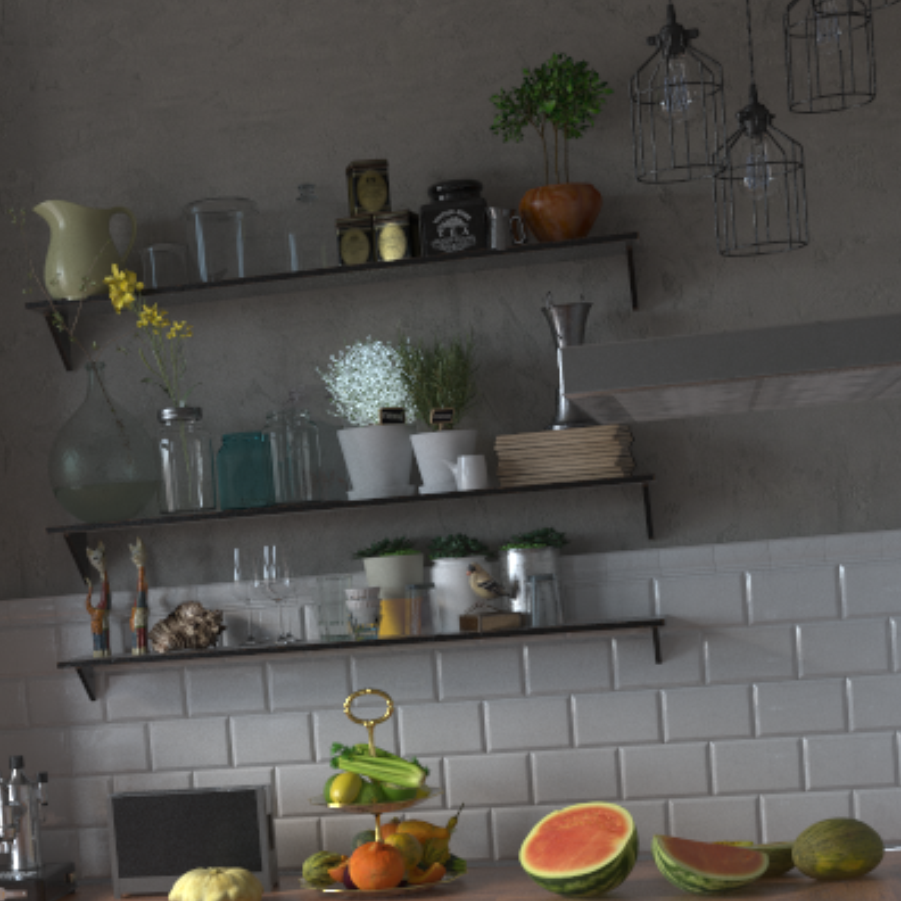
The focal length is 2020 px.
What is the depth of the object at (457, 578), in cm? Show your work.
Endpoints: (455, 532), (455, 632)
Physical size ≈ 21.8 cm
Size in pixels = 632 − 532 = 100 px
Depth = focal length × physical size ÷ size in pixels = 2020 × 21.8 ÷ 100 = 440.4 cm
